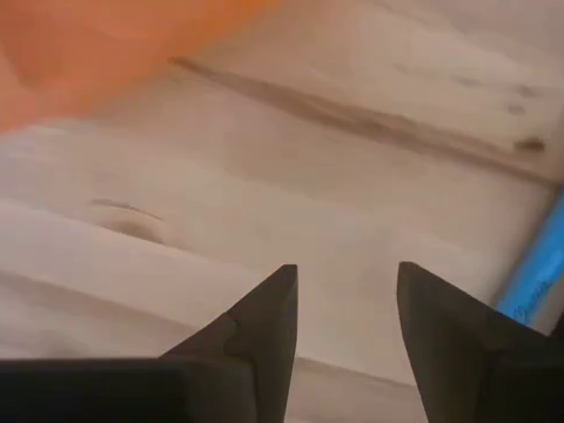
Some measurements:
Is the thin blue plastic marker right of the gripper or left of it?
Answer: right
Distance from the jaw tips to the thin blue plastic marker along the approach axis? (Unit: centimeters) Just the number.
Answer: 7.6
